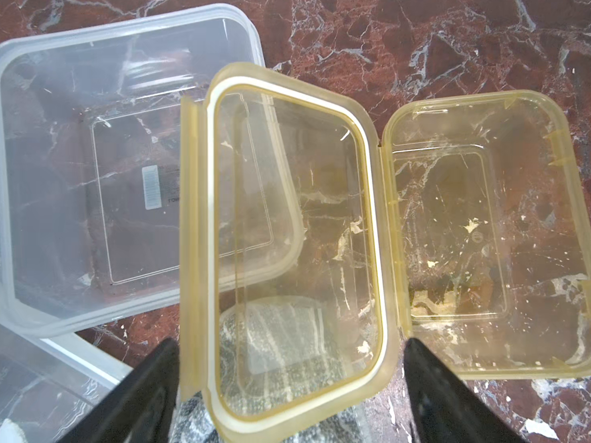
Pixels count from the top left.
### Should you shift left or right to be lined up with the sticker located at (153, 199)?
left

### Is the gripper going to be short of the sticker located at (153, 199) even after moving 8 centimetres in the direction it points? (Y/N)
Y

